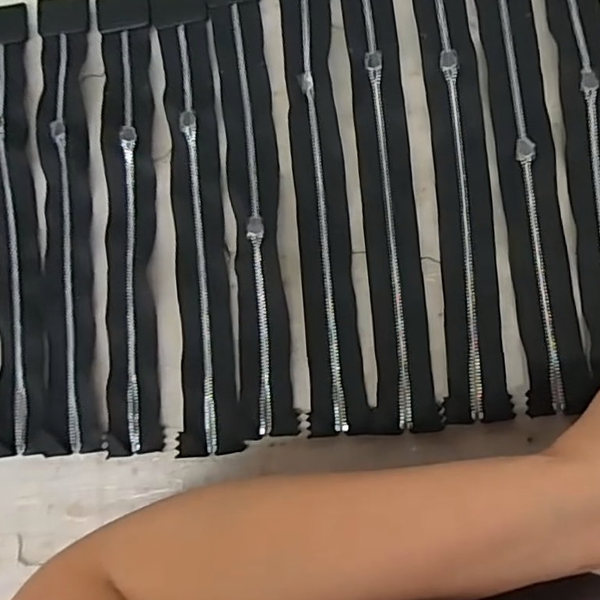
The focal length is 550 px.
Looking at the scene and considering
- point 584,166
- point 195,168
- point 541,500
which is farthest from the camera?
point 195,168

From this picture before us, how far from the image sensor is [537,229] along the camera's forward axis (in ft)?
0.986

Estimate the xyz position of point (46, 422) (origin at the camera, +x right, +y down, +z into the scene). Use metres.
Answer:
(-0.153, 0.074, 0.358)

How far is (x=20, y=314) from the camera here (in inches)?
14.63

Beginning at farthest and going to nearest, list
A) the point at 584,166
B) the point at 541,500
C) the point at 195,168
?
the point at 195,168
the point at 584,166
the point at 541,500

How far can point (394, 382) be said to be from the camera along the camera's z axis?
1.017 ft

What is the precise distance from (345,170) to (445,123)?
0.212 feet

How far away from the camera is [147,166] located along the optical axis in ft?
1.184

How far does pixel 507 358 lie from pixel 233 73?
0.241 metres

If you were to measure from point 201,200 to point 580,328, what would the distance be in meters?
0.235

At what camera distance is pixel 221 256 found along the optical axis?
0.344m

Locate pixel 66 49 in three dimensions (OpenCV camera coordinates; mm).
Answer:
(-151, -164, 380)

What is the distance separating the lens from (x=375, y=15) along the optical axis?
1.095 ft

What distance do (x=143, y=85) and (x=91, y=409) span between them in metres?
0.205

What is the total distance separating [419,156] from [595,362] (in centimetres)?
15.3

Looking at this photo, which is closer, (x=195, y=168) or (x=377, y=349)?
(x=377, y=349)

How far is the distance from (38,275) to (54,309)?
27mm

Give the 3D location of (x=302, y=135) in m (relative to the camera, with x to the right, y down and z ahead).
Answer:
(0.002, -0.100, 0.337)

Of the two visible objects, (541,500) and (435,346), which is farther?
(435,346)

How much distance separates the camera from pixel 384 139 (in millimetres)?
327

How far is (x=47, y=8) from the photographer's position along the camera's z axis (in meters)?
0.385

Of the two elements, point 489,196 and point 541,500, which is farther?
point 489,196

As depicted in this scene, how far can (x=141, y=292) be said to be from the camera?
355 millimetres
